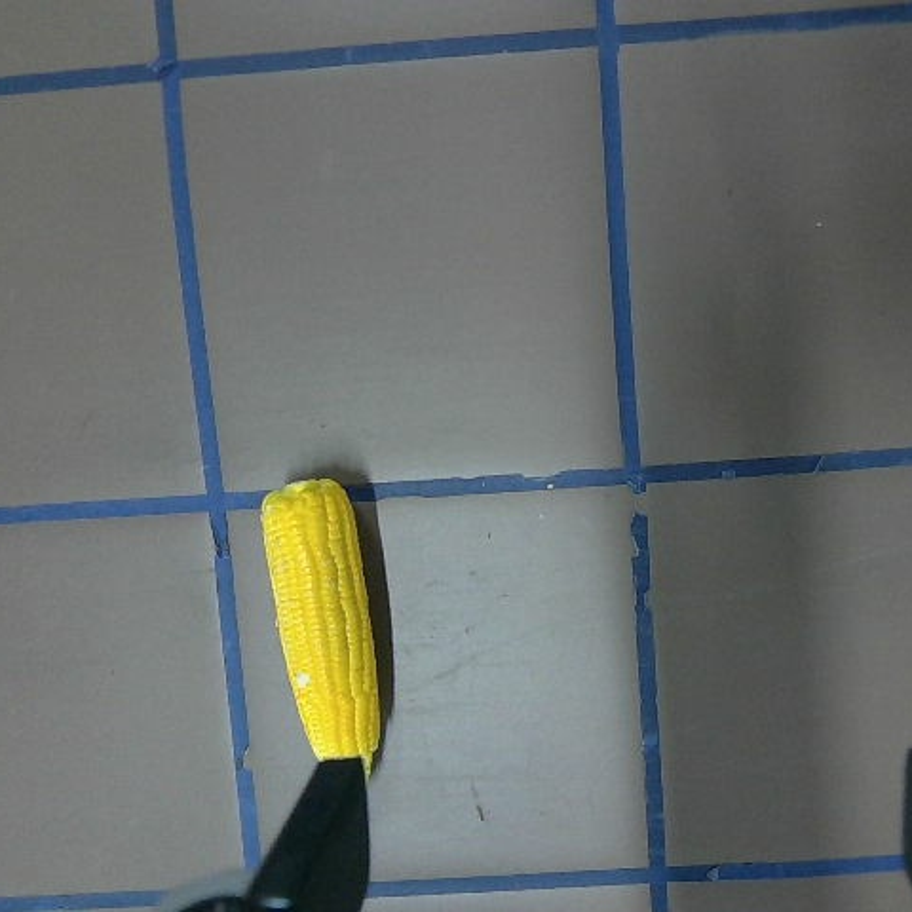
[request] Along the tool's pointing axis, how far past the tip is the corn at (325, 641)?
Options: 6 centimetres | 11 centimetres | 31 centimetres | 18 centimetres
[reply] 31 centimetres
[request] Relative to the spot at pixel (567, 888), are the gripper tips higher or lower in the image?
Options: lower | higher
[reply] higher
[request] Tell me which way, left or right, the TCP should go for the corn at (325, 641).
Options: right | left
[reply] left
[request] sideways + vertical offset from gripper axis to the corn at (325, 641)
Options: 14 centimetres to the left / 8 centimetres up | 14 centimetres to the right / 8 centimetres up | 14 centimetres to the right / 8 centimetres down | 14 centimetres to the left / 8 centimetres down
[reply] 14 centimetres to the left / 8 centimetres down
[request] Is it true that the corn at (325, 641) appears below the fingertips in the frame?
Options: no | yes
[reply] no
